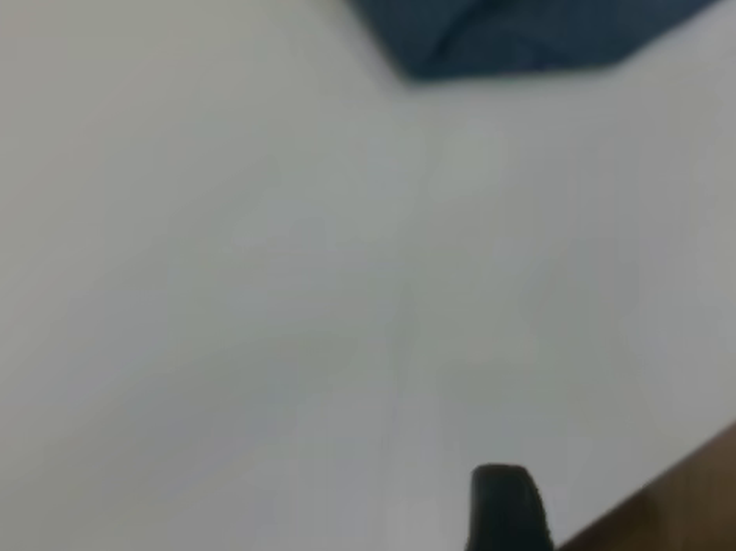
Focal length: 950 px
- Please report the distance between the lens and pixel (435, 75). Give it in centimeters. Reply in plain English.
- The camera is separated from pixel (435, 75) by 51.1 cm.
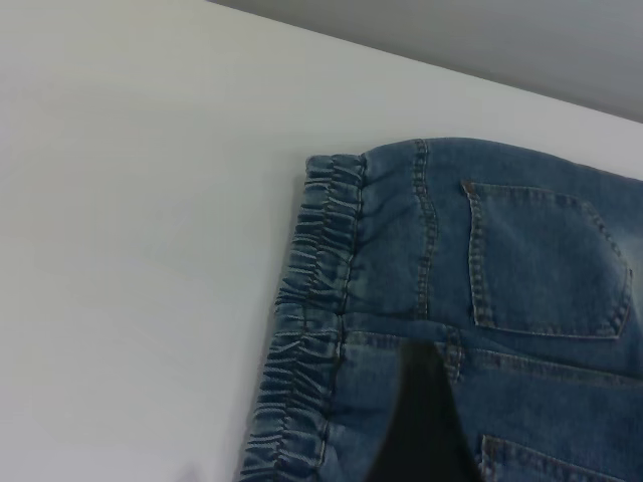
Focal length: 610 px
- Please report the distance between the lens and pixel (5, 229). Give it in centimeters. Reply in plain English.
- The camera is separated from pixel (5, 229) by 36.7 cm.
